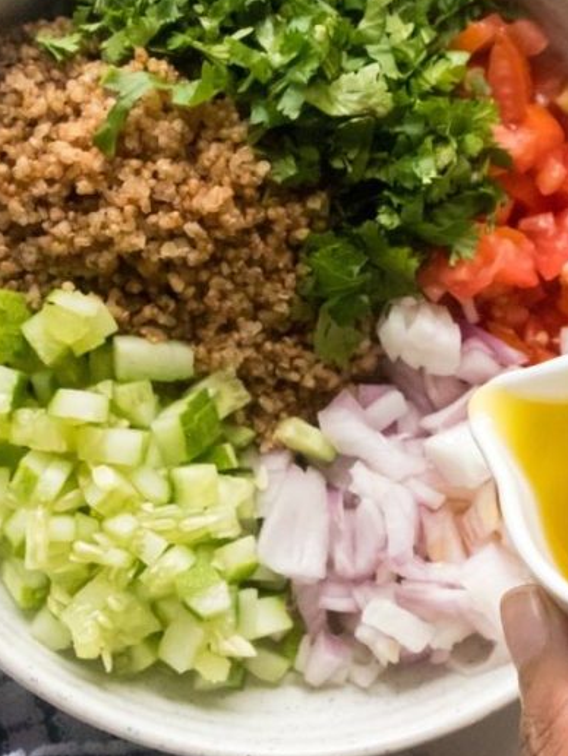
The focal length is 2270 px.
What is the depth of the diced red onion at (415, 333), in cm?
64.9
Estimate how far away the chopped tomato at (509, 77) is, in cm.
65.5
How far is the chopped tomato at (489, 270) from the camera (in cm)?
64.9
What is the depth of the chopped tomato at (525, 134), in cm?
65.5
